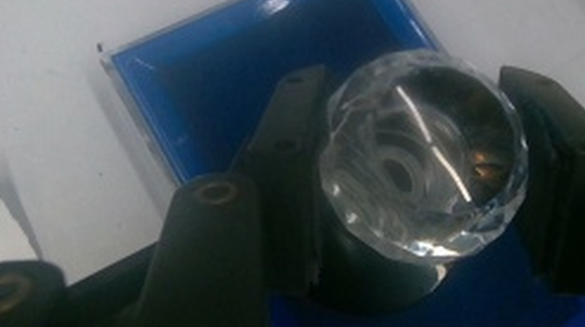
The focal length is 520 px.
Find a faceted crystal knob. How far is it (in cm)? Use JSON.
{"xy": [422, 159], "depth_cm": 8.9}
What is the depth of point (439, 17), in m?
0.181
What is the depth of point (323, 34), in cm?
15.3
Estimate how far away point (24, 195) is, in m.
0.134
